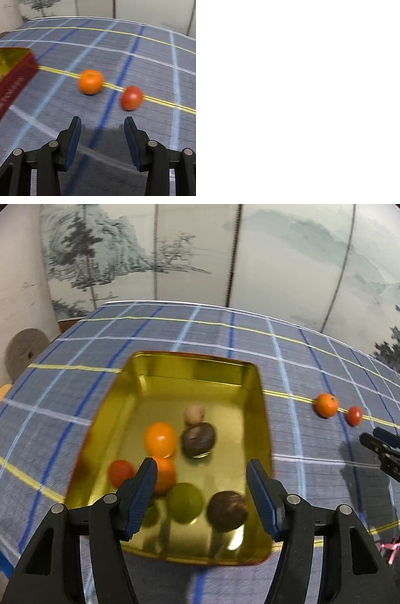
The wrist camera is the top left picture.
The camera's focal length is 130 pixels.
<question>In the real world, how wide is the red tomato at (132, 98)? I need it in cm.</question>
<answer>2.9 cm</answer>
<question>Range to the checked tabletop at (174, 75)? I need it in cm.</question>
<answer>21.6 cm</answer>
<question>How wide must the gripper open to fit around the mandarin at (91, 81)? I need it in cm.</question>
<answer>3.8 cm</answer>
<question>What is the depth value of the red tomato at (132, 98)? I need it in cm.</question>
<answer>15.7 cm</answer>
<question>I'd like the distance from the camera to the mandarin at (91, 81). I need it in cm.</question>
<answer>17.6 cm</answer>
